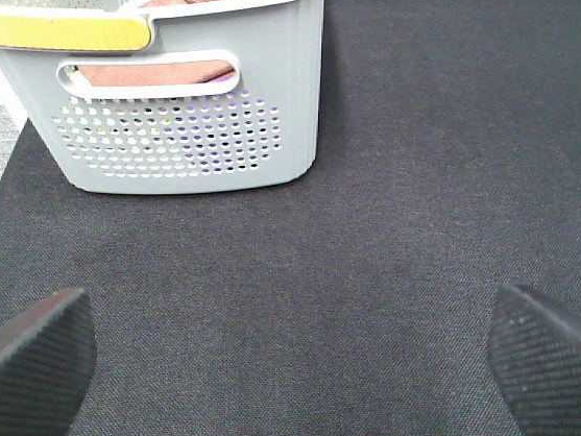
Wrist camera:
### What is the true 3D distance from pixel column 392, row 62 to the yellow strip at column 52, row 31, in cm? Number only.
35.6

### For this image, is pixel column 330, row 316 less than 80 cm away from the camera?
yes

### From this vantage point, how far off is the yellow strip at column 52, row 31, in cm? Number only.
28.8

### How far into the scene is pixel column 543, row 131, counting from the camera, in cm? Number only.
47.1

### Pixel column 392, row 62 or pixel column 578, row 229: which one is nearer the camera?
pixel column 578, row 229

